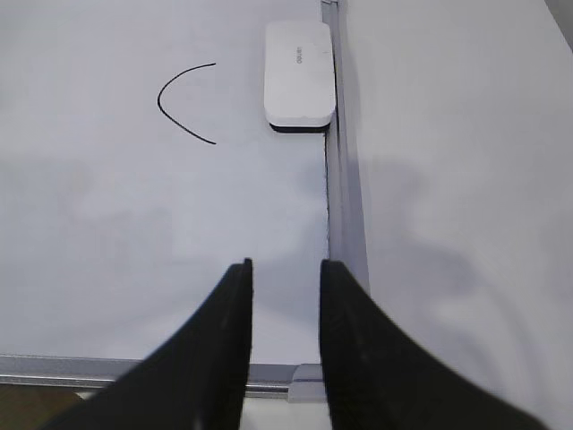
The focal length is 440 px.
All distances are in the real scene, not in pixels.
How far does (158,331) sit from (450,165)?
271 mm

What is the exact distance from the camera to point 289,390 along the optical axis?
275 mm

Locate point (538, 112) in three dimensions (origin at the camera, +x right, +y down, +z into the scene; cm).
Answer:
(23.9, -8.2, 42.4)

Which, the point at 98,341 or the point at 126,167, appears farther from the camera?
the point at 126,167

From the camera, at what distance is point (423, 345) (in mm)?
299

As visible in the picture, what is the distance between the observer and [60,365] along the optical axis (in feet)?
0.90

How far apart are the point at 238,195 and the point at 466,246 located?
0.18 metres

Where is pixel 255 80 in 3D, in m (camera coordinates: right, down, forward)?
(-0.032, -0.114, 0.423)

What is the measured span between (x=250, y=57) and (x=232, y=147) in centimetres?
11.7

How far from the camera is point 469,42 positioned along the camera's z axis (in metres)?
0.48

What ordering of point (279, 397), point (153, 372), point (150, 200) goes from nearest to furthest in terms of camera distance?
point (153, 372) < point (279, 397) < point (150, 200)

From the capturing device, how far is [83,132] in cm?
37.8

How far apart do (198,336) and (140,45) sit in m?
0.42

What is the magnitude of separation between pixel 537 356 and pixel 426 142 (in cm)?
19.0

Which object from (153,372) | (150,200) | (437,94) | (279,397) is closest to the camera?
(153,372)

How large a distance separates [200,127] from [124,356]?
0.643ft

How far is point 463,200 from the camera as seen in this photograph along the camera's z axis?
0.36 meters

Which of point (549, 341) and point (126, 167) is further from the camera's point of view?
point (126, 167)

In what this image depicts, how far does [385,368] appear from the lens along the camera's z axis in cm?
7.2

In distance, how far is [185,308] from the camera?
29.8 centimetres

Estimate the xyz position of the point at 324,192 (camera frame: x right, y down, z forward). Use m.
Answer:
(0.029, -0.005, 0.356)

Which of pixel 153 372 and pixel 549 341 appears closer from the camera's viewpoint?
pixel 153 372

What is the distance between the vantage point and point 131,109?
15.53 inches
